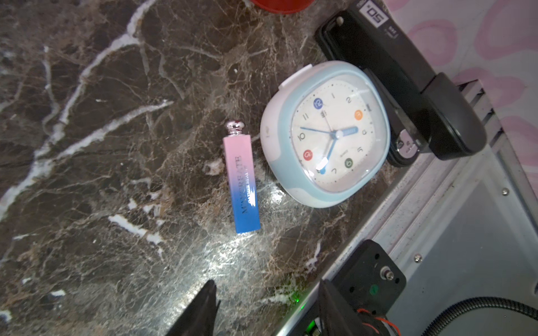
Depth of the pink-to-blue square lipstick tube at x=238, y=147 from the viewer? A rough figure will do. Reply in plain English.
5 inches from the camera.
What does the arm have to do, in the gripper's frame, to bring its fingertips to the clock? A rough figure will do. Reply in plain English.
2 inches to the right, 2 inches up and 3 inches forward, gripper frame.
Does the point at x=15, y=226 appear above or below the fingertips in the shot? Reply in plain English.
The point at x=15, y=226 appears above the fingertips in the shot.
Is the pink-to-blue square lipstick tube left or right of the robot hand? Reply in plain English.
Left!
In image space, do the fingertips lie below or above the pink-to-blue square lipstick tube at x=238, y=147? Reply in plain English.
In the photo, the fingertips are below the pink-to-blue square lipstick tube at x=238, y=147.
